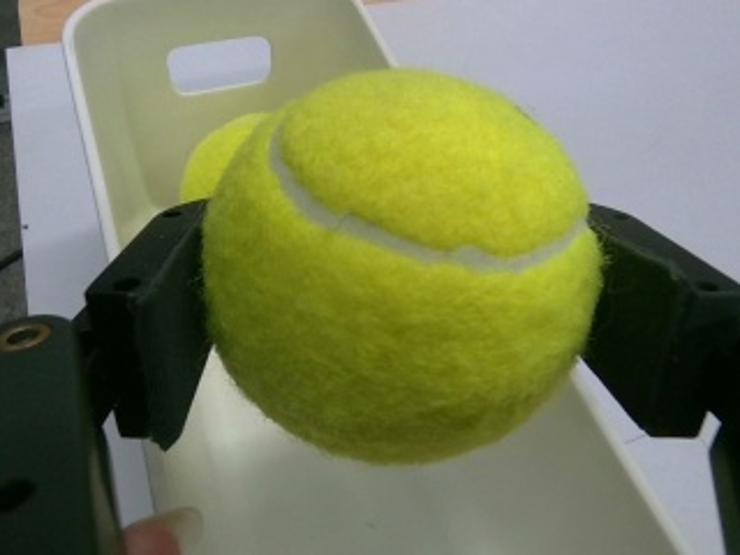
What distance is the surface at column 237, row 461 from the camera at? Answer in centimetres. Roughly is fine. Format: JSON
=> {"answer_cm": 19}
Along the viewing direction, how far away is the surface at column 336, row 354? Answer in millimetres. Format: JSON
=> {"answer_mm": 72}
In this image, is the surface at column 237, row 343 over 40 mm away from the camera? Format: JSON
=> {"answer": true}
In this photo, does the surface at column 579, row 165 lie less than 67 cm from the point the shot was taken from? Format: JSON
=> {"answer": true}
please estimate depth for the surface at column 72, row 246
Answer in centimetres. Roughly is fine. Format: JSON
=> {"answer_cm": 23}
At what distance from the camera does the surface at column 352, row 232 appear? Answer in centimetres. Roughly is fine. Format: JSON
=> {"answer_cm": 7}
